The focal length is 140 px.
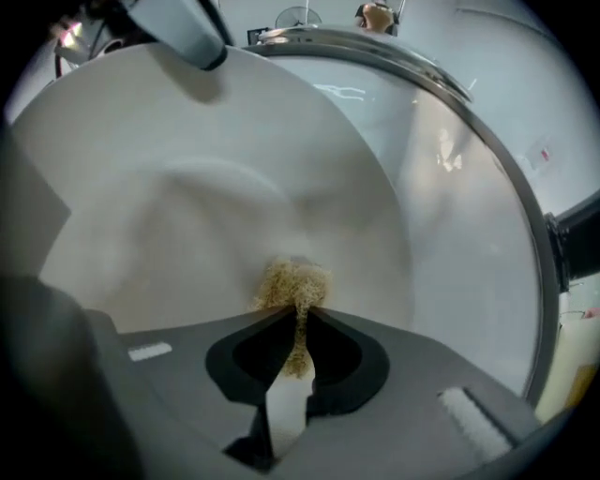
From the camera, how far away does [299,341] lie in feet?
0.340

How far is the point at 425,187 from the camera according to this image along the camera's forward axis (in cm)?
11.7

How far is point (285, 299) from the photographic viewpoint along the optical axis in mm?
113

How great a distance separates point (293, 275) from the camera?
0.382 feet
